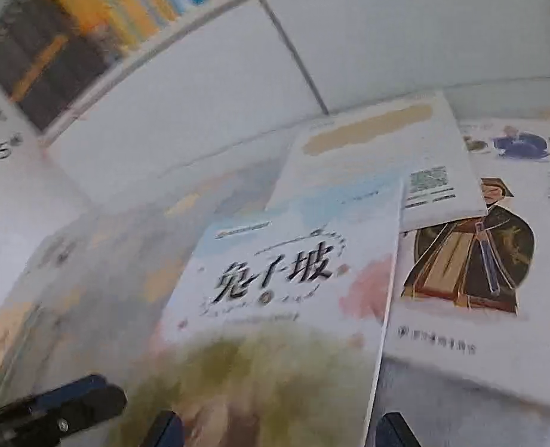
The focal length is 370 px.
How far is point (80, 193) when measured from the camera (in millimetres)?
653

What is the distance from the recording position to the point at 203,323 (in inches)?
9.02

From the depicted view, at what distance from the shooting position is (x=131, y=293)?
0.33 m

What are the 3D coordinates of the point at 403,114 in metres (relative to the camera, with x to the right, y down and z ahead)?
(0.124, -0.114, 0.342)

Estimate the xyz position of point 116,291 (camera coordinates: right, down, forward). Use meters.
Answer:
(-0.160, 0.062, 0.346)

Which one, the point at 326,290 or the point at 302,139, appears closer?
the point at 326,290

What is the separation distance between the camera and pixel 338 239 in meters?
0.23

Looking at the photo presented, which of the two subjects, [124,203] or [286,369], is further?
[124,203]

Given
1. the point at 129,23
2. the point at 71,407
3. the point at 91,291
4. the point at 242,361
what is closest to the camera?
the point at 71,407

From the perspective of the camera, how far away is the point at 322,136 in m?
0.38

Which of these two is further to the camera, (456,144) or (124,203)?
(124,203)

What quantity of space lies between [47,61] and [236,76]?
1.059ft

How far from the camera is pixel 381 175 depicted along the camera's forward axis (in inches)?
10.35

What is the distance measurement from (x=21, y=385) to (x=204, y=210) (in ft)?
0.86

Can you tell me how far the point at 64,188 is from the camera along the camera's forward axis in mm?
1718

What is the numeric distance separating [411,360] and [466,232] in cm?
7.7

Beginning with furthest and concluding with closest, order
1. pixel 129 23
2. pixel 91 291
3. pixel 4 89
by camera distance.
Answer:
pixel 4 89, pixel 129 23, pixel 91 291

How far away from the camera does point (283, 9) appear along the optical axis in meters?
0.35

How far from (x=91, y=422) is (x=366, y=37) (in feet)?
1.34

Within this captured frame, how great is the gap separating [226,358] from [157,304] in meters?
0.12

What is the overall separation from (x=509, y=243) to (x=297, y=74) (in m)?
0.32

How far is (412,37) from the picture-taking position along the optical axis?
33.4 cm

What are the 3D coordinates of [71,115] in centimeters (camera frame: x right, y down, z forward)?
(-32.0, -19.6, 52.0)
